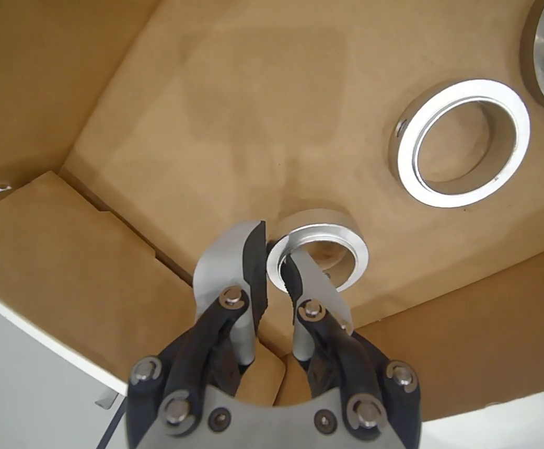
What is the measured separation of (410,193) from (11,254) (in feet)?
0.615

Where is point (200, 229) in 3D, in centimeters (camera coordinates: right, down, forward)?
(-4.2, 0.3, 14.9)

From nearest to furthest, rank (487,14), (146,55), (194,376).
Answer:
(194,376), (487,14), (146,55)

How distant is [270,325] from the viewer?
7.00 inches

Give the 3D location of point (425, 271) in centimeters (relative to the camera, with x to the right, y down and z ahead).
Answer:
(8.7, 2.6, 13.8)

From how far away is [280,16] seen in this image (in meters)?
0.097

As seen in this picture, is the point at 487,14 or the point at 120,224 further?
the point at 120,224

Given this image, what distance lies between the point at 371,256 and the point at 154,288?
129 millimetres

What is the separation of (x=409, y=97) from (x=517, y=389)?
0.431 ft

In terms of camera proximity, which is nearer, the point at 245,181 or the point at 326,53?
the point at 326,53

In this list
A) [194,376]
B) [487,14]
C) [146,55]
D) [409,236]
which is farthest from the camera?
[409,236]

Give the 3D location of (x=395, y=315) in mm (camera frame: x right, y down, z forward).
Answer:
(80, 59, 156)

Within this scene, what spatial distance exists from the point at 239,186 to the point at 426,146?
0.088 metres

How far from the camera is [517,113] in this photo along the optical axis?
8.8cm

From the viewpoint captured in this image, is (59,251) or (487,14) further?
(59,251)

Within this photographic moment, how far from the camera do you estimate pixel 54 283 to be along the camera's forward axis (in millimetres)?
118

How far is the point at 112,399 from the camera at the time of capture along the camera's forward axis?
47.2 cm

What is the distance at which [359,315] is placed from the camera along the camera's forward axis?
16.2 centimetres

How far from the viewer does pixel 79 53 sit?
0.313ft

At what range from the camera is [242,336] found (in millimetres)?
78

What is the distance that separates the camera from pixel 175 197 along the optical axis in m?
0.141

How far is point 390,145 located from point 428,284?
86 mm

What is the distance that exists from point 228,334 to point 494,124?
0.132 meters
